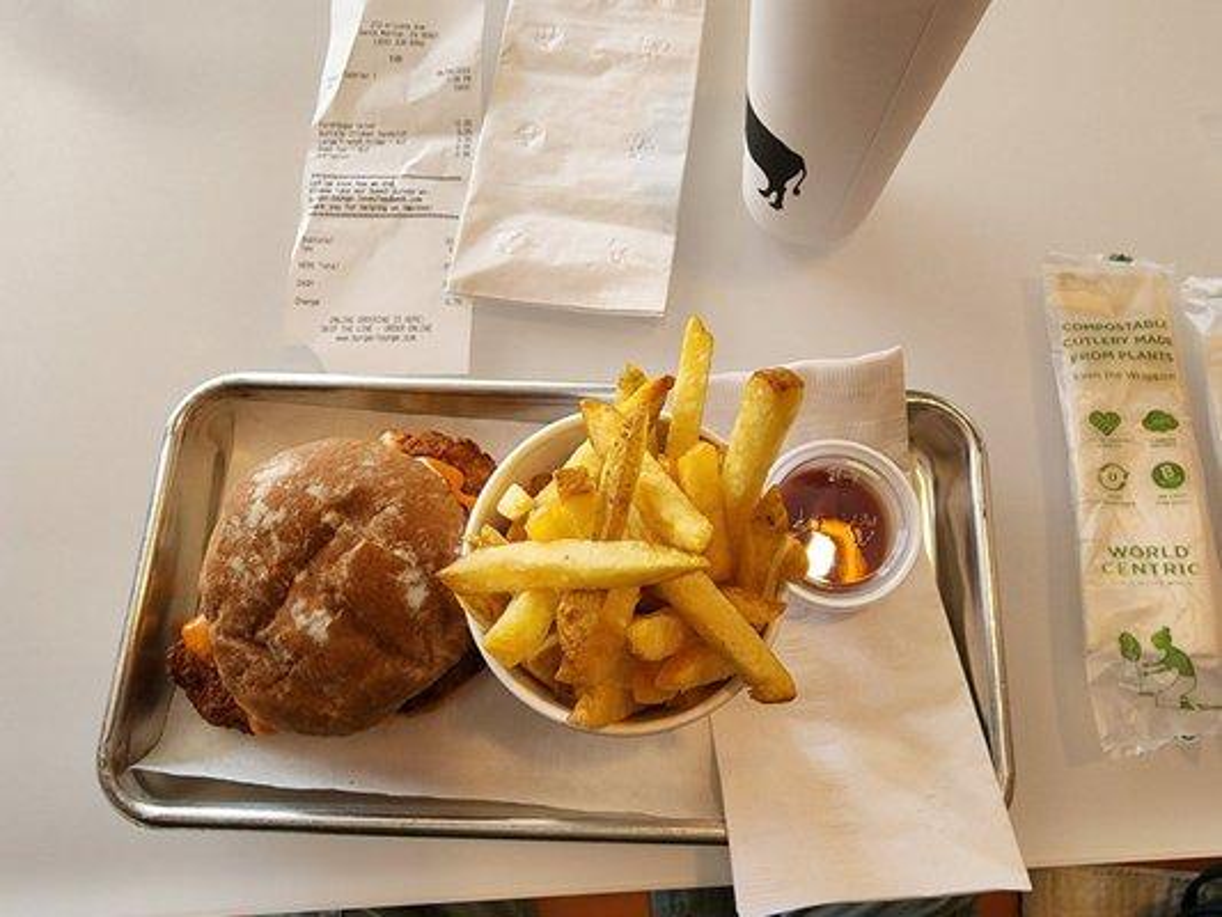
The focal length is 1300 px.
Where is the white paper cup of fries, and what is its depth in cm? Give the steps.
Location: (638, 553)
Edges: (546, 714), (762, 370)
Apparent size = sqrt((762 - 546)^2 + (714 - 370)^2) = 406 px
Actual size: about 12.9 cm
Depth = focal length * actual size / apparent size = 1300 * 12.9 / 406 = 41.3 cm
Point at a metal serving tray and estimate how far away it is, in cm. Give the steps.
Location: (517, 402)
Edges: (124, 636), (991, 567)
Apparent size = sqrt((991 - 124)^2 + (636 - 567)^2) = 870 px
Actual size: about 34.6 cm
Depth = focal length * actual size / apparent size = 1300 * 34.6 / 870 = 51.7 cm
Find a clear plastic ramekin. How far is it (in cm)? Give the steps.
Location: (888, 503)
Edges: (842, 441), (879, 599)
Apparent size = sqrt((879 - 842)^2 + (599 - 441)^2) = 162 px
Actual size: about 6.2 cm
Depth = focal length * actual size / apparent size = 1300 * 6.2 / 162 = 49.8 cm
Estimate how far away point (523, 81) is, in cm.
59.9
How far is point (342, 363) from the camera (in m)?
0.56
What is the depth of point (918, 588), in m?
0.50
